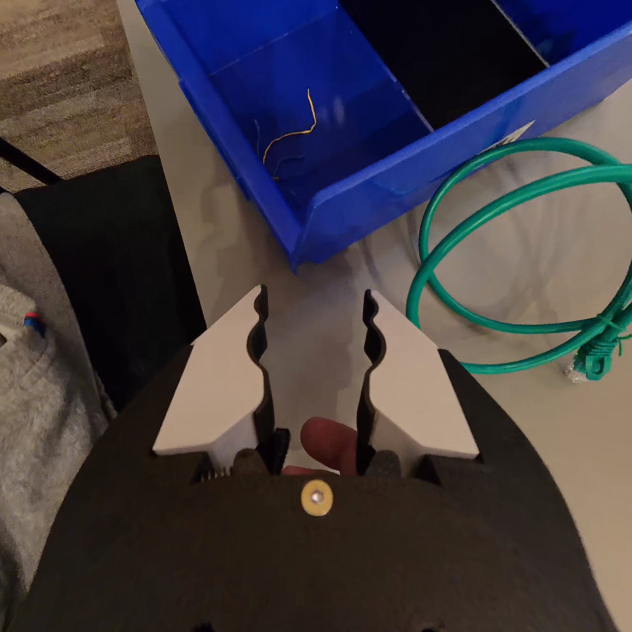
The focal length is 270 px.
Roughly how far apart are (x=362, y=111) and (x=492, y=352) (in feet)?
0.683

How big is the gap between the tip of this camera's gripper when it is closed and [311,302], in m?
0.041

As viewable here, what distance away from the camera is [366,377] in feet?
0.264

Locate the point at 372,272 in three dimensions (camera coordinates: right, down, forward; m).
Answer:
(0.041, -0.032, 0.194)

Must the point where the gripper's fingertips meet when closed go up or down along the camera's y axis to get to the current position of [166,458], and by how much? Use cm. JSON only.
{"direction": "down", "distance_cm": 4.7}

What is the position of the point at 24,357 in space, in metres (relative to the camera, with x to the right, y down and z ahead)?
(-0.141, 0.020, 0.128)

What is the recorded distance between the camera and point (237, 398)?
7.3 centimetres

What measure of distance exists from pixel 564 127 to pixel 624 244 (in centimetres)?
10.0

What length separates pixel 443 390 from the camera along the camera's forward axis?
7.6cm

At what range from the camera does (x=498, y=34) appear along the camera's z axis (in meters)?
0.138

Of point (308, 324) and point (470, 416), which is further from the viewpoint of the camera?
point (308, 324)

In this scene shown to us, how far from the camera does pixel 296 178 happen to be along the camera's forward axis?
0.205 m

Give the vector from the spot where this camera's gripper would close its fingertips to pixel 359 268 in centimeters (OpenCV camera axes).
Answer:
(3.2, -2.0, 4.3)

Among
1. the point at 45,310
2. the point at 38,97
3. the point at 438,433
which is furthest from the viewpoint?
the point at 38,97

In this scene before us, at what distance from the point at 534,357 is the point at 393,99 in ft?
0.708

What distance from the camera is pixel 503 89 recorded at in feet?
0.481

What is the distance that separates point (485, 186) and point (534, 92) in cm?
10.5

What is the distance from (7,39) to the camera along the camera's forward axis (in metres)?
1.083

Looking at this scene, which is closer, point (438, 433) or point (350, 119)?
point (438, 433)

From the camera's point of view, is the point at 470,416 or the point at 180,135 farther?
the point at 180,135

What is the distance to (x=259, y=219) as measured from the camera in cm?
20.3

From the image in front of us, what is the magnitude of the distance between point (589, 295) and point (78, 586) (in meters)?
0.277

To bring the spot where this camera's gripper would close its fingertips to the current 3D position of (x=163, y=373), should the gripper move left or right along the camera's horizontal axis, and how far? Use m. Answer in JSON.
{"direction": "left", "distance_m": 0.047}

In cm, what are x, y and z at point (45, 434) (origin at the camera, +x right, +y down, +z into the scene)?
(-13.8, 6.0, 13.5)

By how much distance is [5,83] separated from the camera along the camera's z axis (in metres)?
1.052

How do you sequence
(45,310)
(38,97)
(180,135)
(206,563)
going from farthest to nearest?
(38,97)
(180,135)
(45,310)
(206,563)

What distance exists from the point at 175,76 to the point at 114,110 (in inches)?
46.67
